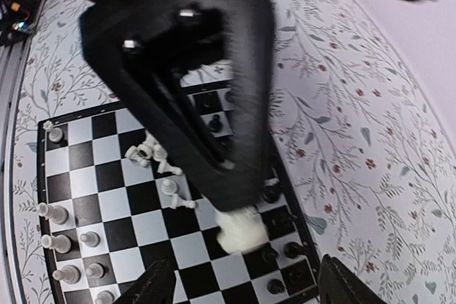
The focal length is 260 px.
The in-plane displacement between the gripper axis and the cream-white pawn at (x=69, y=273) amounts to 16.5 centimeters to the left and 10.4 centimeters down.
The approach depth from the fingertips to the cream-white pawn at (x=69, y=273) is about 5.1 centimeters.
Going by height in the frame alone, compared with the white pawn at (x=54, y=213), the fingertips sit lower.
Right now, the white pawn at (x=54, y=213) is 21.3 centimeters from the gripper tips.
